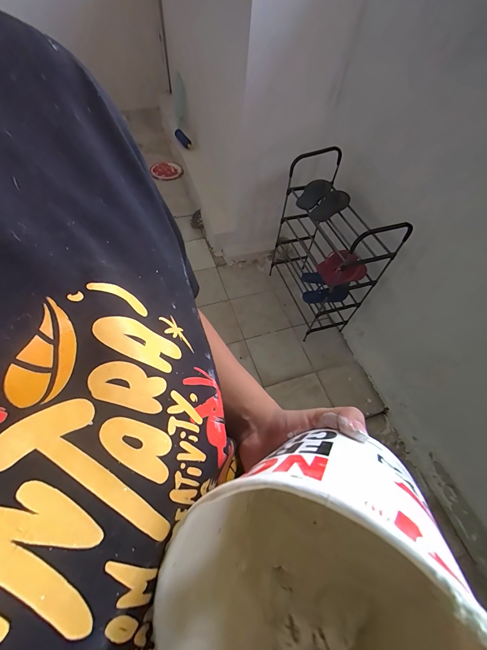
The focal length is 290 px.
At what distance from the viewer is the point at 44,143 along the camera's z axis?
0.14 meters

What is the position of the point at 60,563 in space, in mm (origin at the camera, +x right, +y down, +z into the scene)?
(-73, 96, 114)

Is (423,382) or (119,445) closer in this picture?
(119,445)

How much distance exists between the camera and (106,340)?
0.14 metres

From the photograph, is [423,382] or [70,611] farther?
[423,382]

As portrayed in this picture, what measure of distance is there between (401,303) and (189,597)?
1.49 metres

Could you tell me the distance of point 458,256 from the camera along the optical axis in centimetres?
110.7

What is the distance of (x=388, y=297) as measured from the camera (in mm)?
1413

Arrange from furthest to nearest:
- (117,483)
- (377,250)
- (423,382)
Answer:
(423,382)
(377,250)
(117,483)

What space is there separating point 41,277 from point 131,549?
0.419 feet

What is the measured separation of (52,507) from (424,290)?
1502 millimetres

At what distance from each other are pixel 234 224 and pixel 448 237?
1.40m

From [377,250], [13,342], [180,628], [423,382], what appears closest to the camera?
[13,342]

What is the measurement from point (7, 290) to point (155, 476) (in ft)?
0.35

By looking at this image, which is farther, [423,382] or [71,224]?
[423,382]

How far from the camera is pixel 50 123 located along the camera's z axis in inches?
5.61

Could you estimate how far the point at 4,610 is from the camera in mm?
102

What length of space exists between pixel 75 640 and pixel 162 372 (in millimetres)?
108

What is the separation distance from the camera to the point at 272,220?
1809mm

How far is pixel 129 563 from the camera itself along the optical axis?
0.422 feet

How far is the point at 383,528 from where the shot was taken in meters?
0.11

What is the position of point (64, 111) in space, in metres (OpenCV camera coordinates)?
(-0.093, -0.111, 0.149)

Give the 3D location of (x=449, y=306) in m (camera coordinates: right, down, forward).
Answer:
(0.918, -0.084, 1.272)
